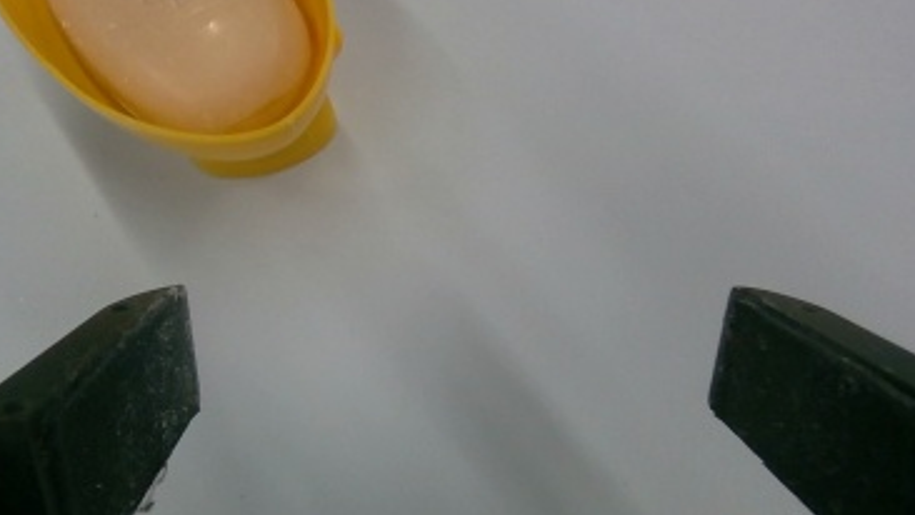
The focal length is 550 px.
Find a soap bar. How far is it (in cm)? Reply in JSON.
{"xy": [191, 46], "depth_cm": 13.7}
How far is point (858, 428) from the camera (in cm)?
6.6
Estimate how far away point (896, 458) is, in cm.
6.2
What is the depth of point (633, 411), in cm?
15.4
